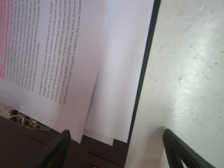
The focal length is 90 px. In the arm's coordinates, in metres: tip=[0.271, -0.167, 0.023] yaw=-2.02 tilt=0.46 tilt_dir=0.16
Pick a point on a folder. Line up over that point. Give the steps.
Folder: at (9, 145)
Going straight down, the gripper lands at: (116, 130)
Offset right in the image ≈ -0.184 m
Offset up in the image ≈ -0.052 m
Image right, in the arm's axes = (cos(yaw), sin(yaw)) = (cos(-2.02), sin(-2.02)) = (-0.434, -0.901)
Image up, in the arm's axes = (-sin(yaw), cos(yaw)) = (0.901, -0.434)
Move = offset right × image right + offset up × image up = -0.184 × (-0.434, -0.901) + (-0.052) × (0.901, -0.434) = (0.033, 0.188) m
Target = tip + move = (0.271, -0.167) + (0.033, 0.188) = (0.304, 0.021) m
Distance to move = √(0.033² + 0.188²) = 0.191 m
Lined up to begin with (within 0.02 m)? 0.191 ≥ 0.02, so no
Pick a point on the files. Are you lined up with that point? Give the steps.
Files: at (67, 58)
Going straight down, the gripper lands at: (116, 130)
Offset right in the image ≈ -0.058 m
Offset up in the image ≈ 0.075 m
Image right, in the arm's axes = (cos(yaw), sin(yaw)) = (cos(-2.02), sin(-2.02)) = (-0.434, -0.901)
Image up, in the arm's axes = (-sin(yaw), cos(yaw)) = (0.901, -0.434)
Move = offset right × image right + offset up × image up = -0.058 × (-0.434, -0.901) + 0.075 × (0.901, -0.434) = (0.093, 0.020) m
Target = tip + move = (0.271, -0.167) + (0.093, 0.020) = (0.364, -0.147) m
Distance to move = √(0.093² + 0.020²) = 0.095 m
Lined up (within 0.02 m)? 0.095 ≥ 0.02, so no
